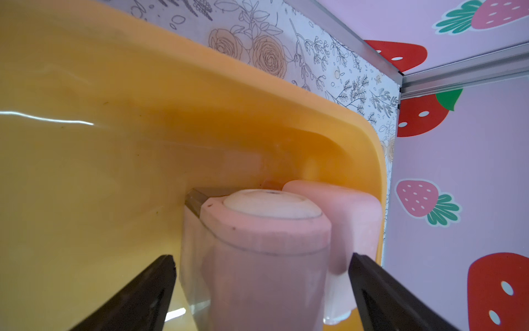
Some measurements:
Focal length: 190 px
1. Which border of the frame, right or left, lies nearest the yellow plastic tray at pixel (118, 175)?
left
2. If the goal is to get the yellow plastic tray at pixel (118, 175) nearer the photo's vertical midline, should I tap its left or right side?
left
